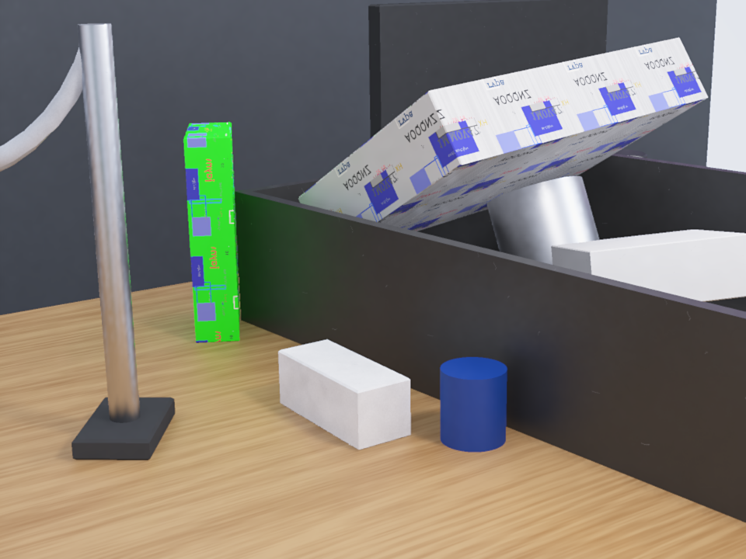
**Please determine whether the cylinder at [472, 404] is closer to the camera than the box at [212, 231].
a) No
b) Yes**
b) Yes

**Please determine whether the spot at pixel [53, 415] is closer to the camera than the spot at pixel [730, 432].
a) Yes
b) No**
b) No

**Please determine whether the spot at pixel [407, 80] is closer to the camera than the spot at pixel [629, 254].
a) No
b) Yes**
a) No

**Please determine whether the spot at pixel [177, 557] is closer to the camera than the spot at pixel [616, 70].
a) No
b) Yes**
b) Yes

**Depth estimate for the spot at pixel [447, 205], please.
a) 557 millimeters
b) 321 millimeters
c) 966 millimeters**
c) 966 millimeters

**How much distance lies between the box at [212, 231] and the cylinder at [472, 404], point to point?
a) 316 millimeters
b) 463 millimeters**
a) 316 millimeters

